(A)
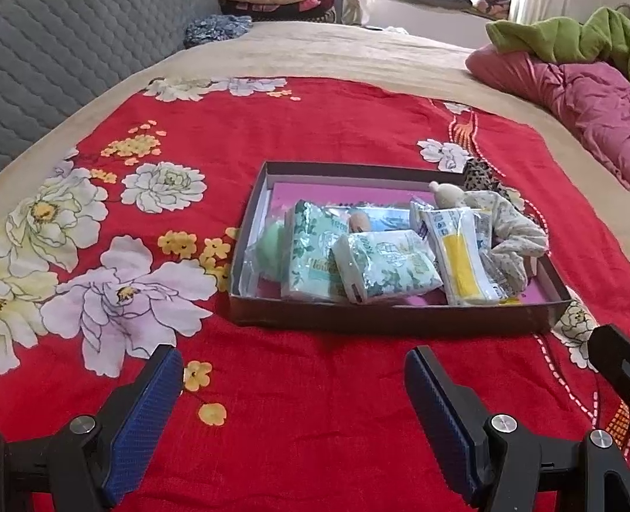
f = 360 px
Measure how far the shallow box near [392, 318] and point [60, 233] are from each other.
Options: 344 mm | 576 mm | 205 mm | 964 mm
344 mm
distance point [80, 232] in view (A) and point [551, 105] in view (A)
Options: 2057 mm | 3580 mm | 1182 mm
1182 mm
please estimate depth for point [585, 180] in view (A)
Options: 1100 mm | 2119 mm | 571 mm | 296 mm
571 mm
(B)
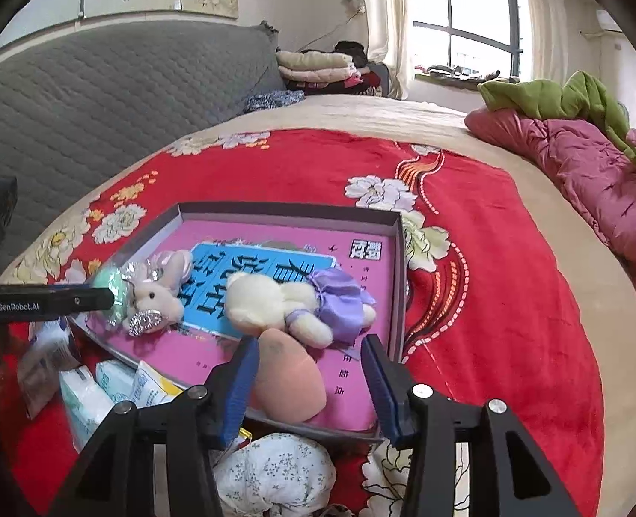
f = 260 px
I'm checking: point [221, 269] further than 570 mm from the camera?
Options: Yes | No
No
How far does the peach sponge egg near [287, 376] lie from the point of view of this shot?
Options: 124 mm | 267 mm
124 mm
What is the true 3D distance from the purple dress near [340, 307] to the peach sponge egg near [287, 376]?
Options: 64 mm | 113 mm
64 mm
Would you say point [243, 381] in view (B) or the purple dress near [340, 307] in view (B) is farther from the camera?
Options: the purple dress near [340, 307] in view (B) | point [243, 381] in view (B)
the purple dress near [340, 307] in view (B)
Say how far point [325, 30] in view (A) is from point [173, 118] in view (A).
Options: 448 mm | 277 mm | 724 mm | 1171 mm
1171 mm
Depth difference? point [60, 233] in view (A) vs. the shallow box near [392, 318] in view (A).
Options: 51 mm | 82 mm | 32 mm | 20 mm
51 mm
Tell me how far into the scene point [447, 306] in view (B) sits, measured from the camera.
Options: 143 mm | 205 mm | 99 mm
205 mm
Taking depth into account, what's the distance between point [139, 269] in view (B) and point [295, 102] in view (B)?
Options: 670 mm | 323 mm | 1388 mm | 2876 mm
1388 mm
